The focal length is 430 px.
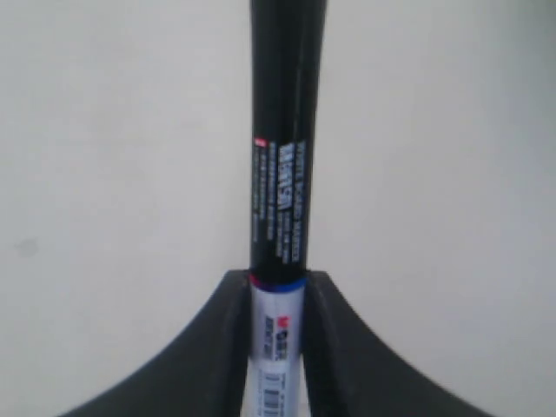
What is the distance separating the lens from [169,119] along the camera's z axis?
160 mm

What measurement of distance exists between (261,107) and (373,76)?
0.238 feet

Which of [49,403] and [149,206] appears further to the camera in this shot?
[49,403]

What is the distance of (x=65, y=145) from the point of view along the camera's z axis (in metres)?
0.172

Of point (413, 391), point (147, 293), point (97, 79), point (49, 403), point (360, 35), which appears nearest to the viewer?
point (413, 391)

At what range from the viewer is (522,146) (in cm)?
14.1

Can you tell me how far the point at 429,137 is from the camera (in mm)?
146

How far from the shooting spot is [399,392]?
6.5 cm

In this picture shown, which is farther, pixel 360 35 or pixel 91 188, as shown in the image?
pixel 91 188

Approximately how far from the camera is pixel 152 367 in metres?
0.071

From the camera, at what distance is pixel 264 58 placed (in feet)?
0.258

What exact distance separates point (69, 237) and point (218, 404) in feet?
0.500

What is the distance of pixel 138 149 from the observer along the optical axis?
6.58 inches

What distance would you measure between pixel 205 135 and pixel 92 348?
12.6 centimetres

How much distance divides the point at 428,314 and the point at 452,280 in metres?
0.017

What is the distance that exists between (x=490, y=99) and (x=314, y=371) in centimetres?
10.1

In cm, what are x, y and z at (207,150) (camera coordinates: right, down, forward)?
(-2.6, -1.5, 16.2)

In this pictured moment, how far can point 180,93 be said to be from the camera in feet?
0.511

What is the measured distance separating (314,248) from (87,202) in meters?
0.096

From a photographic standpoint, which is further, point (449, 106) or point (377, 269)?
point (377, 269)

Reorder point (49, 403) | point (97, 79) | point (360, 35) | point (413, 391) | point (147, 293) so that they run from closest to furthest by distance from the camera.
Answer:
1. point (413, 391)
2. point (360, 35)
3. point (97, 79)
4. point (147, 293)
5. point (49, 403)

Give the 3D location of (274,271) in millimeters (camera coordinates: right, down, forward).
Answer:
(0, 18, 93)

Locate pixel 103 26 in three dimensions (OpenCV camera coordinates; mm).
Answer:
(-61, -57, 151)
